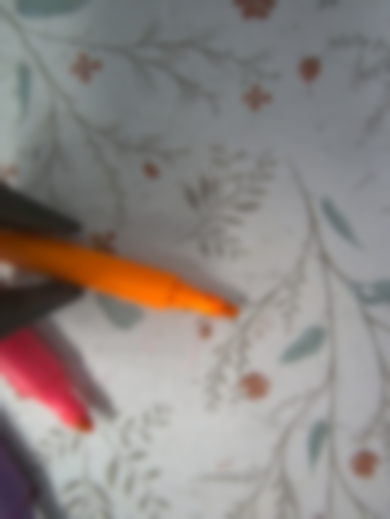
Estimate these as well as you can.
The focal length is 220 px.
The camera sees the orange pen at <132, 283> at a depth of 8 cm.
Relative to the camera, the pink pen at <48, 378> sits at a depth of 8 cm.
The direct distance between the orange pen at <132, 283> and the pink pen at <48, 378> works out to 5 cm.
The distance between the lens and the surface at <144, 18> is 10 cm.
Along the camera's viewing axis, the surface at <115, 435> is 9 cm out.
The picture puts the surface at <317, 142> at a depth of 10 cm.
